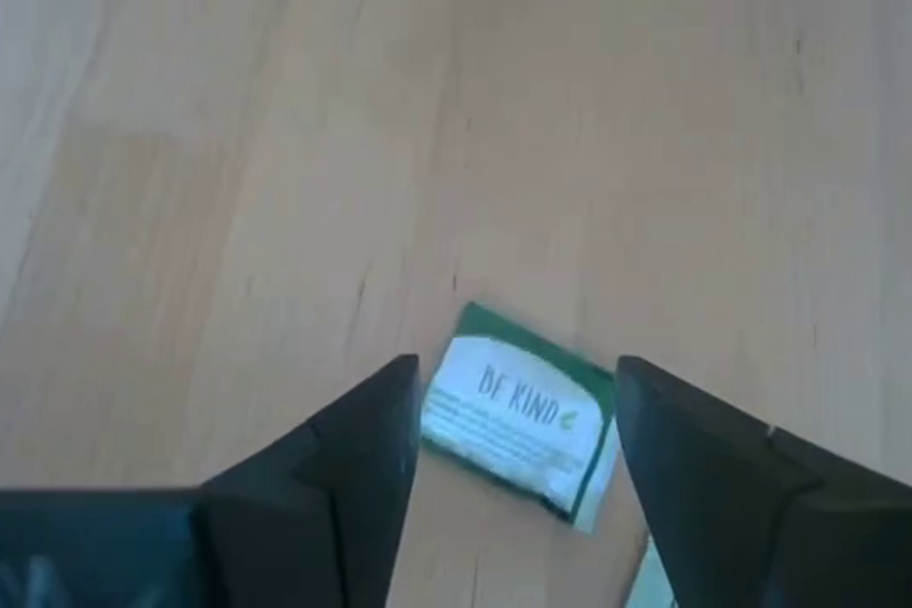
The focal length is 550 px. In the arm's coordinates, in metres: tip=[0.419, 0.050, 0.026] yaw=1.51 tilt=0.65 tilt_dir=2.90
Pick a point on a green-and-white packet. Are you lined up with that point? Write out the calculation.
Green-and-white packet: pixel (517, 407)
Going straight down, the gripper lands at: (486, 408)
Offset right in the image ~ 0.008 m
Offset up in the image ~ -0.001 m
Image right, in the arm's axes = (cos(yaw), sin(yaw)) = (cos(1.51), sin(1.51)) = (0.061, 0.998)
Image up, in the arm's axes = (-sin(yaw), cos(yaw)) = (-0.998, 0.061)
Move = offset right * image right + offset up * image up = 0.008 * (0.061, 0.998) + (-0.001) * (-0.998, 0.061) = (0.001, 0.008) m
New position = tip + move = (0.419, 0.050) + (0.001, 0.008) = (0.420, 0.058) m
Distance to move = sqrt(0.001**2 + 0.008**2) = 0.008 m
Lined up (within 0.02 m)? 0.008 < 0.02, so yes
